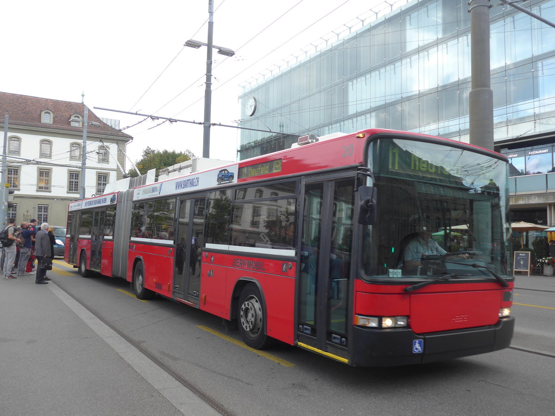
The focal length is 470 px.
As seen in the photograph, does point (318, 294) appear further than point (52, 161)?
No

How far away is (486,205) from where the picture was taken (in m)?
5.31

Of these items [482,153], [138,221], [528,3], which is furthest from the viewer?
[528,3]

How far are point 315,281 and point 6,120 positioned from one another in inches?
1369

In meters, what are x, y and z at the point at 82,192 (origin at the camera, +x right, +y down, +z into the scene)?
(-12.57, -0.97, 30.28)

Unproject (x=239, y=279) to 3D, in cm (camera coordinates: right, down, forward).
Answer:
(-54, 102, 671)

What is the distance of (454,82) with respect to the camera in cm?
2728

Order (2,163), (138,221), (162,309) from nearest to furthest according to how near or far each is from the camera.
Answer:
(162,309), (138,221), (2,163)

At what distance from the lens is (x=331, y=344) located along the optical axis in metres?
4.89

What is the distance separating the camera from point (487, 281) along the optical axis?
512 centimetres

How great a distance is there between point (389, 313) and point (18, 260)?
1616 centimetres

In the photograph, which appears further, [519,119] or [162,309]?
[519,119]

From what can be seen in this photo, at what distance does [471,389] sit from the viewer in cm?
476

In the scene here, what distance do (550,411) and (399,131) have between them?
9.75 ft

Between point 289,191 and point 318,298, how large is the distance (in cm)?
145

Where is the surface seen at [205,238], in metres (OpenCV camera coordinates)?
(-1.23, 0.52, 7.99)

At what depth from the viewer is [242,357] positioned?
19.6 feet

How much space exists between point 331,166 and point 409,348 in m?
2.04

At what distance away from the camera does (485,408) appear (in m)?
4.23

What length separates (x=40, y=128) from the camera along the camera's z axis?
175 ft

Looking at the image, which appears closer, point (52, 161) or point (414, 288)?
point (414, 288)

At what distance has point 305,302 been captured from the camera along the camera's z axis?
534 cm

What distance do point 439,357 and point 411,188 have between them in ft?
5.66
